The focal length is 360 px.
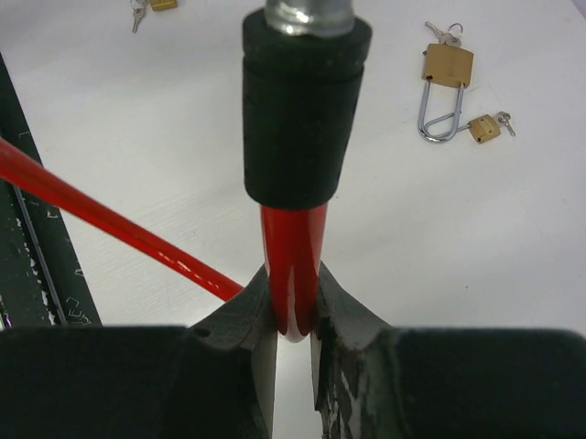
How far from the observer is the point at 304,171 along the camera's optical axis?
59 mm

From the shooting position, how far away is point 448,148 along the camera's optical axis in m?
0.424

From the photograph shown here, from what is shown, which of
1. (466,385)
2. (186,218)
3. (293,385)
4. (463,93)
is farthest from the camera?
(463,93)

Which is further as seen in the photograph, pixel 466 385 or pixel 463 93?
pixel 463 93

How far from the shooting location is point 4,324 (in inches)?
14.77

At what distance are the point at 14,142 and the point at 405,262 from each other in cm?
47.8

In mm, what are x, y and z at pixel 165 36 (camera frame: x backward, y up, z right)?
(-449, 237, -165)

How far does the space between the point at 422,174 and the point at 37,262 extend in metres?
0.446

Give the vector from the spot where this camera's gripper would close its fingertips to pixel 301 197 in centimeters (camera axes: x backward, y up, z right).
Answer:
(8.6, 2.3, 0.2)

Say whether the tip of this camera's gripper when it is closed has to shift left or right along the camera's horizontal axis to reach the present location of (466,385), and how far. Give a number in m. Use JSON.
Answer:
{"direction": "right", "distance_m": 0.016}

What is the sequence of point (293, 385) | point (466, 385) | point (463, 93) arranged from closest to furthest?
point (466, 385) → point (293, 385) → point (463, 93)

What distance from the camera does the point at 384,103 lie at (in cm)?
43.5

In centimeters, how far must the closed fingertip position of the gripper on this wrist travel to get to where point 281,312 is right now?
4.7

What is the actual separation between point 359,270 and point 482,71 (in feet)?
0.977

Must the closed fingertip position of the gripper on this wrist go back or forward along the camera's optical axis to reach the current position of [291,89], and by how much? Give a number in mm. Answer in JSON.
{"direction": "back", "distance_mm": 99}

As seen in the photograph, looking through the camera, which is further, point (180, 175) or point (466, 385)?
point (180, 175)

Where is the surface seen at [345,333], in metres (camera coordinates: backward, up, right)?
(-0.075, -0.023, 0.010)

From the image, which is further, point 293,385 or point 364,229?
point 364,229

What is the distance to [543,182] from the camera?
1.373ft

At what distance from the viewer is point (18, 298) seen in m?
0.381

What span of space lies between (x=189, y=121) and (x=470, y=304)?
0.382 m

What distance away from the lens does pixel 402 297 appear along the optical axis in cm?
38.9

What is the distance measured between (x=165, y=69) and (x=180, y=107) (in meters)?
0.057

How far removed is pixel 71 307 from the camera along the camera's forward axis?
395 mm

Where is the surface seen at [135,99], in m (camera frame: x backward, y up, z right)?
(-0.431, 0.151, -0.195)

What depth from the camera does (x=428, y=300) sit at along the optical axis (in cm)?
38.9

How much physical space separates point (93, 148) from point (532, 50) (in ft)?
1.828
